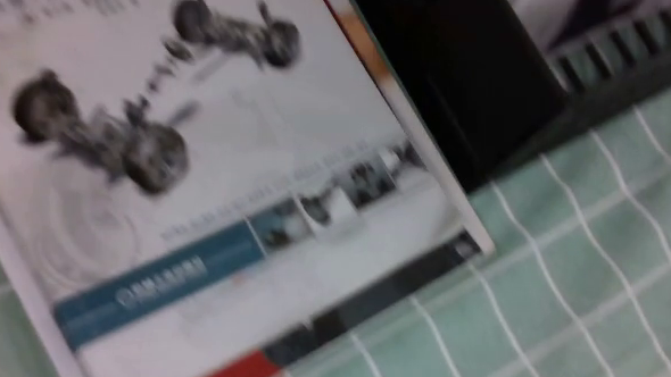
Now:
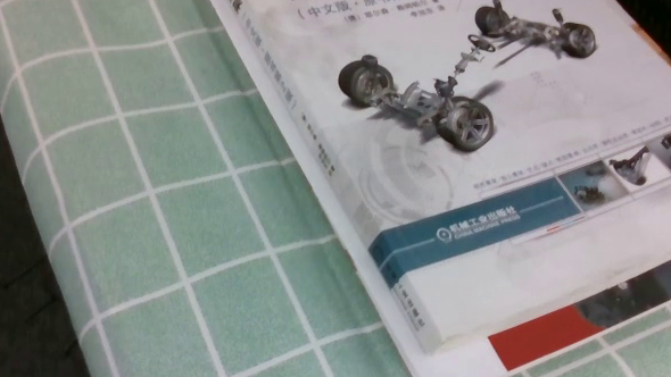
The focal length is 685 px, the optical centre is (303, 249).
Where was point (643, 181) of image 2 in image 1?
[327, 219]
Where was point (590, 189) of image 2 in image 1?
[278, 231]
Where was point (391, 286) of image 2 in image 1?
[73, 353]
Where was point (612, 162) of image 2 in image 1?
[302, 200]
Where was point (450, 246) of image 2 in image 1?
[131, 310]
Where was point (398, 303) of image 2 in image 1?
[80, 372]
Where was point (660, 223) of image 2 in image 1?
[338, 259]
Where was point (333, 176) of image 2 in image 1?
[6, 233]
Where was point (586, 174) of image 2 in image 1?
[275, 214]
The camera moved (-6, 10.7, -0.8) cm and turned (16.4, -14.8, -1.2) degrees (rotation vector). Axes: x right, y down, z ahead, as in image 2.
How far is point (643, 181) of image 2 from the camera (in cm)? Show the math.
Same point in image 1: (327, 219)
Lens distortion: small
Without the rotation = (327, 219) rotated by (-16.4, 14.8, 1.2) degrees = (513, 425)
Parallax in y = 425 - 181 = 244 px
Pixels from centre = 425 - 249 = 176 px
Depth = (focal length × move down - pixels from centre × move ahead) / parallax = (685 × 10.7 - 176 × (-0.8)) / 244 = (7329.5 - (-140.8)) / 244 = 7470.3 / 244 = 30.6 cm
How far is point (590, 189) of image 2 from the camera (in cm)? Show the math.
Same point in image 1: (278, 231)
Lens distortion: small
Without the rotation = (278, 231) rotated by (-16.4, 14.8, 1.2) degrees = (459, 436)
Parallax in y = 436 - 189 = 247 px
Pixels from centre = 436 - 249 = 187 px
Depth = (focal length × move down - pixels from centre × move ahead) / parallax = (685 × 10.7 - 187 × (-0.8)) / 247 = (7329.5 - (-149.6)) / 247 = 7479.1 / 247 = 30.3 cm
